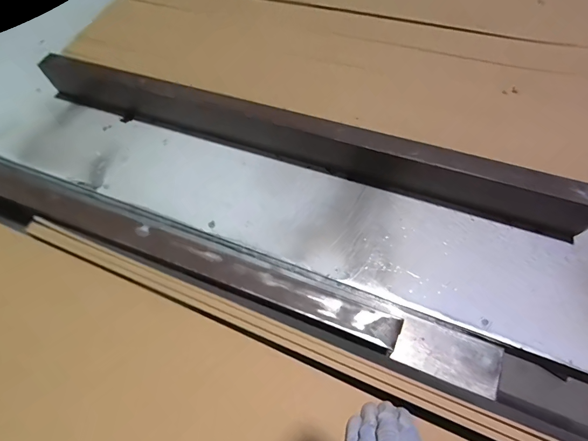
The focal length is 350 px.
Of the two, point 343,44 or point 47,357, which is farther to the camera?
point 343,44

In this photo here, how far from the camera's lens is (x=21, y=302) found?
512 mm

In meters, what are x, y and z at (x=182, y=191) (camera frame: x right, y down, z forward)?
(-0.196, -0.051, 0.629)

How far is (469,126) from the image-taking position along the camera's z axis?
0.679 metres

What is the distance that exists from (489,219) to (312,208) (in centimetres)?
28.4

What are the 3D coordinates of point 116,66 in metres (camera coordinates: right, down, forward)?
(-0.337, -0.294, 0.683)

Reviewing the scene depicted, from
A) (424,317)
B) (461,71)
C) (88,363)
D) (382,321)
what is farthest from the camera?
(461,71)

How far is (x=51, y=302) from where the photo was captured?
0.537 metres

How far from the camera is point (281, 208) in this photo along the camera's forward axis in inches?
23.22

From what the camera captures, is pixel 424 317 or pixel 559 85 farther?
pixel 559 85

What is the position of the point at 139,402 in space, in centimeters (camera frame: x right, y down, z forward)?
(-23.5, 27.9, 54.9)

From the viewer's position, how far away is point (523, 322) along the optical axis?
0.474m

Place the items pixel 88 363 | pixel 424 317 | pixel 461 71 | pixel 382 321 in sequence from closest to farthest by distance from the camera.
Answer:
pixel 382 321 → pixel 424 317 → pixel 88 363 → pixel 461 71

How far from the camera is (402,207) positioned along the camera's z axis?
57.0 centimetres

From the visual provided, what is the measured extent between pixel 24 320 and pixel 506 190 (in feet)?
2.323

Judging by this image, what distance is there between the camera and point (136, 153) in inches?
26.88

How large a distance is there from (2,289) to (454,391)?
0.607m

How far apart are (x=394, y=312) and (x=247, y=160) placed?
360 millimetres

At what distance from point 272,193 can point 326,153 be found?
0.114 metres

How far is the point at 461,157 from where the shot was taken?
19.66 inches

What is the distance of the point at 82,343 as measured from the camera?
0.542 meters

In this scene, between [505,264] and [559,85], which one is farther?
[559,85]

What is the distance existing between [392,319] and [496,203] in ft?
0.890
